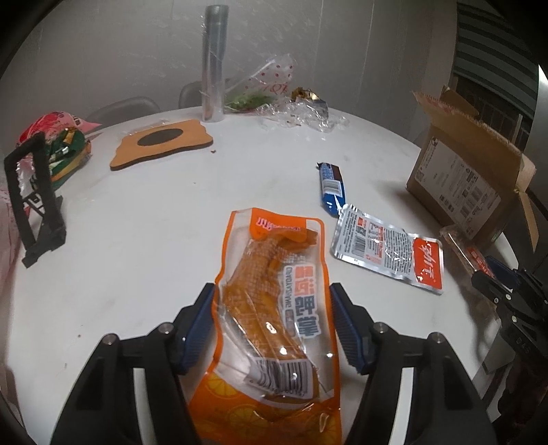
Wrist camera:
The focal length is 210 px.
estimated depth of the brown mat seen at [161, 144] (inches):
11.8
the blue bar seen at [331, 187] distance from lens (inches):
8.8
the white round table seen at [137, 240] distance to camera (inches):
6.3
